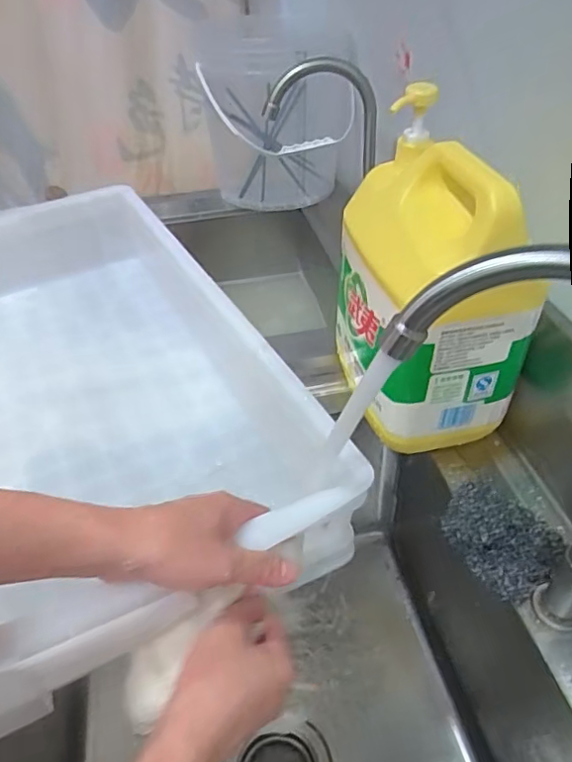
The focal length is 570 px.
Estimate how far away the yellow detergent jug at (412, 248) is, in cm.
54.5
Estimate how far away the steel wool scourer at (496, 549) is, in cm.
49.1
